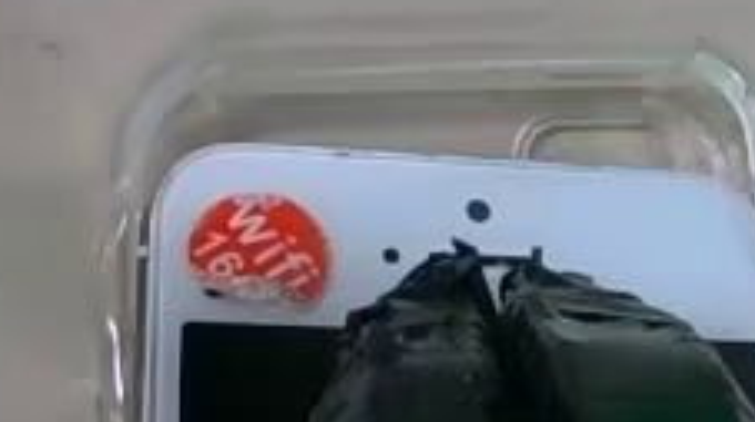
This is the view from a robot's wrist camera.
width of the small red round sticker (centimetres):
1.1
